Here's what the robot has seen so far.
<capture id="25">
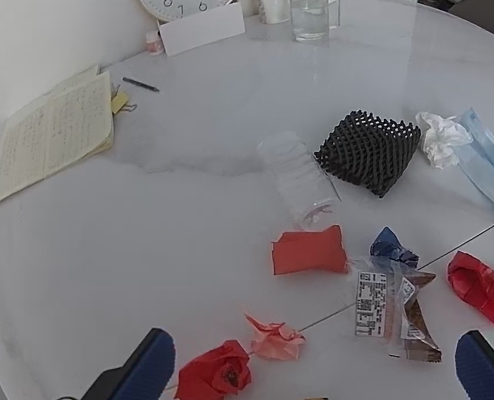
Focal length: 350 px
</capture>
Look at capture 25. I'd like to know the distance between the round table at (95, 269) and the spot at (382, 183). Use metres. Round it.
0.37
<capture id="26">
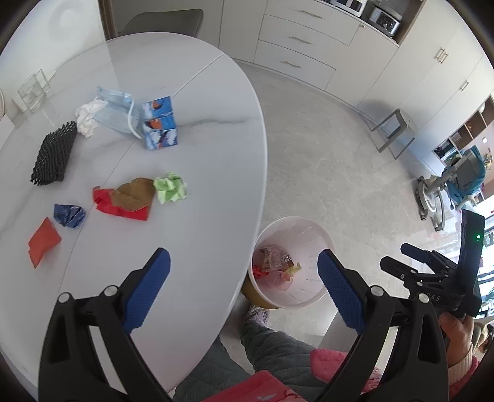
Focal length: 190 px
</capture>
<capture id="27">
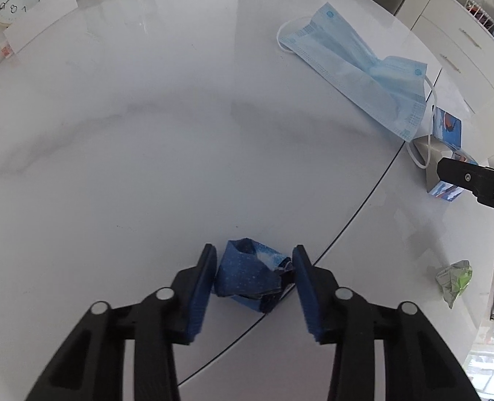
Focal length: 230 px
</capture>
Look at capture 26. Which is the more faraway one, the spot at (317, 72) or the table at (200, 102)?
spot at (317, 72)
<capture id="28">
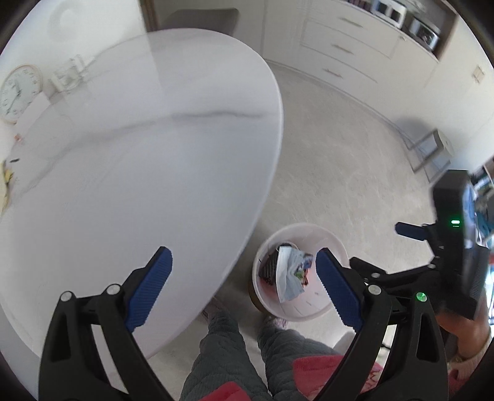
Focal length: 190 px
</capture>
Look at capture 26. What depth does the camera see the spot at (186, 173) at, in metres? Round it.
0.26
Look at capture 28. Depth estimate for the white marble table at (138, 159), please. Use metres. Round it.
0.28
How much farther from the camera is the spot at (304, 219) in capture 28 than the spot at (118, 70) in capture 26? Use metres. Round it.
0.68
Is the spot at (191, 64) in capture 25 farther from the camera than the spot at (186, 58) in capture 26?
yes
